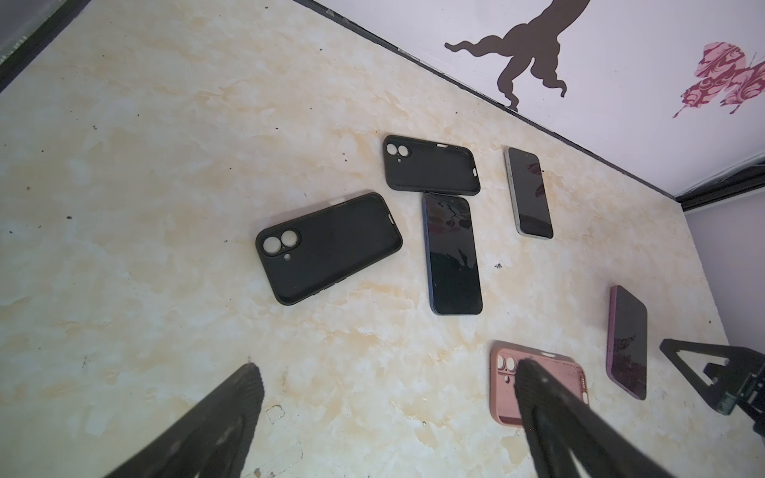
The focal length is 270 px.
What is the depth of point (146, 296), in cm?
21.9
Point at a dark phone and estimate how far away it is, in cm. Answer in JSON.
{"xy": [628, 314], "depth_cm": 42.6}
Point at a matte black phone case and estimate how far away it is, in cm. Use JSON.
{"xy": [349, 234], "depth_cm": 29.9}
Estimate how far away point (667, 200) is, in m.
0.631
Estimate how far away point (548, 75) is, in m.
0.486
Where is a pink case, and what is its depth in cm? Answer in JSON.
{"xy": [567, 371], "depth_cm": 35.4}
